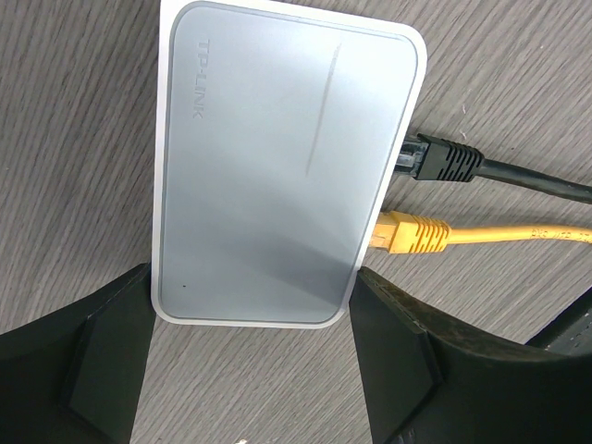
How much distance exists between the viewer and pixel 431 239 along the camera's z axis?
14.7cm

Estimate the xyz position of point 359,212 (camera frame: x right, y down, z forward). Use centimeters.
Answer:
(1.9, -0.3, 12.7)

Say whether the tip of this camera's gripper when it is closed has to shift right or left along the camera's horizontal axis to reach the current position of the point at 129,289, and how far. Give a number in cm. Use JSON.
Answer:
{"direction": "left", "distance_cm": 3.1}

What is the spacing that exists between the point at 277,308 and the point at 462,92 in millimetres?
97

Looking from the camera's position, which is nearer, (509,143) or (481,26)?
(481,26)

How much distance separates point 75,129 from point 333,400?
0.179 metres

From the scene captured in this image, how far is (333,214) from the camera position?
0.411 ft

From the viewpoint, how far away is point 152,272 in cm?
12.4

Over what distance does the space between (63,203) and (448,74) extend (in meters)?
0.136

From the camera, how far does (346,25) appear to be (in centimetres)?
9.9

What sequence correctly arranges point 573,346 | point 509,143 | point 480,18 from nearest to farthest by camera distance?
point 480,18 → point 509,143 → point 573,346

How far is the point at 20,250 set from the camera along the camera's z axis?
13.3 cm

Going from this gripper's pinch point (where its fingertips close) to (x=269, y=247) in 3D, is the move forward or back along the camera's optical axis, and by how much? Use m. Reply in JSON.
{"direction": "back", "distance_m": 0.021}

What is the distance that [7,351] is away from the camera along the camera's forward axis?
0.062 meters

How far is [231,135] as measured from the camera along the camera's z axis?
10.7 centimetres

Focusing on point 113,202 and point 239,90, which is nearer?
point 239,90

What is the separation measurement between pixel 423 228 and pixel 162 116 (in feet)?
0.313

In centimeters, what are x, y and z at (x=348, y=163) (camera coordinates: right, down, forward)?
(1.5, -1.7, 11.8)

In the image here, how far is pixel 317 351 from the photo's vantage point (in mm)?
191

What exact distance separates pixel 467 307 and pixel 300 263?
4.18 inches

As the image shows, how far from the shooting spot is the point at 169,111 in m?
0.100

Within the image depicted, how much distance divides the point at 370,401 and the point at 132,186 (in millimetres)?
102

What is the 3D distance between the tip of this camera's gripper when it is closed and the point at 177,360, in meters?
0.063

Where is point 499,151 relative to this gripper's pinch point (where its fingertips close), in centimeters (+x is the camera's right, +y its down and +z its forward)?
(9.3, -4.5, 0.8)

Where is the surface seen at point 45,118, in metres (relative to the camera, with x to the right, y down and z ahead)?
(-0.076, -0.032, 0.114)

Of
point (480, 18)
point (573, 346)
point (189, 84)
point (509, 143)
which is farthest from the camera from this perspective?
point (573, 346)

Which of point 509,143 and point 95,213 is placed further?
point 509,143
